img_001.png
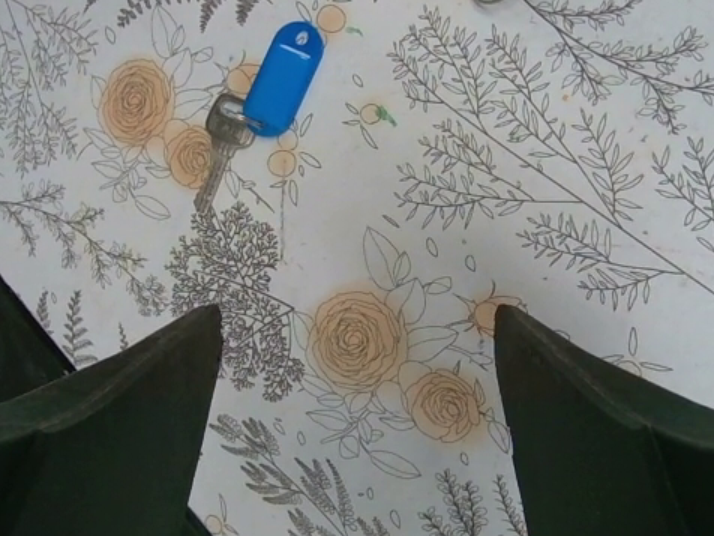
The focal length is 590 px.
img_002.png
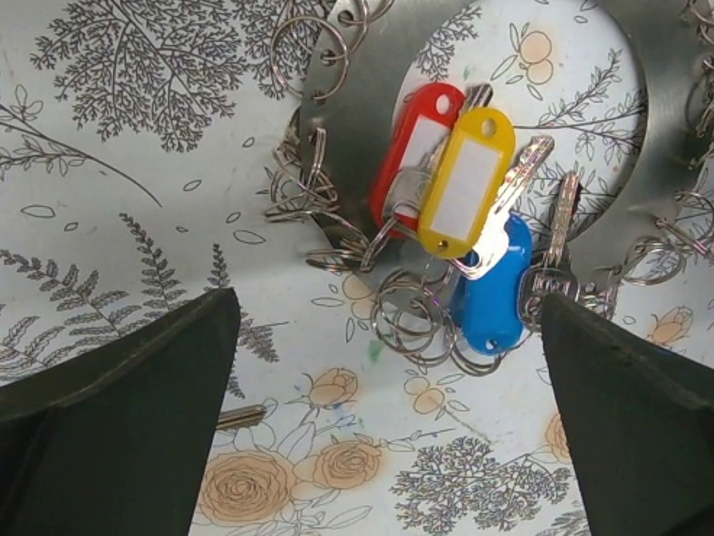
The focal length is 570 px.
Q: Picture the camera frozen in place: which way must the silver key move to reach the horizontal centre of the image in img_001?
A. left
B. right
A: B
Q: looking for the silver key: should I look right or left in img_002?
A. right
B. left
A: A
